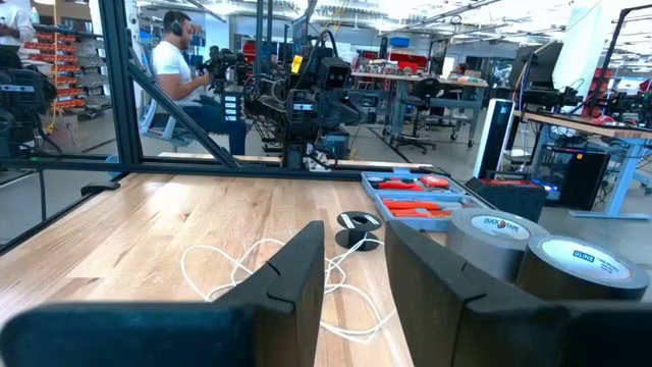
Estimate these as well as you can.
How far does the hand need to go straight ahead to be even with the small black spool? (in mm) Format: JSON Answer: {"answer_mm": 351}
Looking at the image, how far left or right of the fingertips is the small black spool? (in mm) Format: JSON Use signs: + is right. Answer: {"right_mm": 50}
